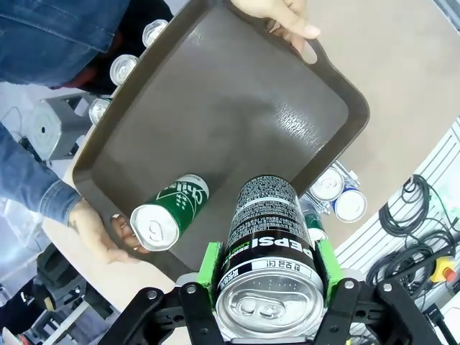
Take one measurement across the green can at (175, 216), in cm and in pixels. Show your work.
True size ≈ 4.9 cm
Opposite edges: (159, 193), (185, 230)
Size in pixels = √((185 − 159)² + (230 − 193)²) = 45 px
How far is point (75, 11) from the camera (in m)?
0.377
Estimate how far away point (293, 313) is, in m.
0.100
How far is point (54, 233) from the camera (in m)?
0.659
